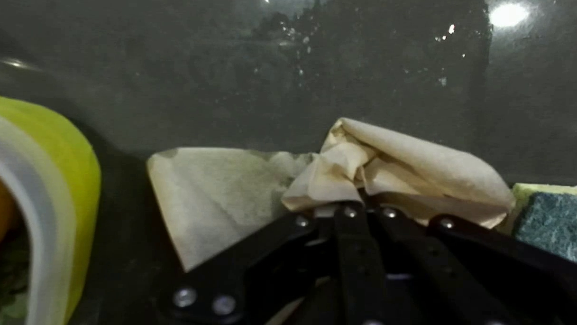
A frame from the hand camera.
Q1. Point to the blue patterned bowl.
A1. No blue patterned bowl in view, so I can't say.

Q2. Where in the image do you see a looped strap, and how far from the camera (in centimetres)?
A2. I can't spot any looped strap.

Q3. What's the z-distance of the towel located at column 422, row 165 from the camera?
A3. About 14.5 centimeters.

